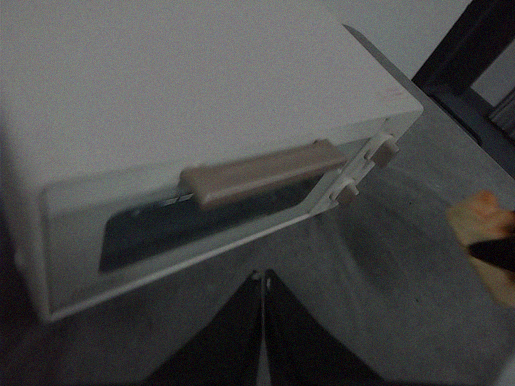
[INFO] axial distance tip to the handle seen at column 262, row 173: 130 mm
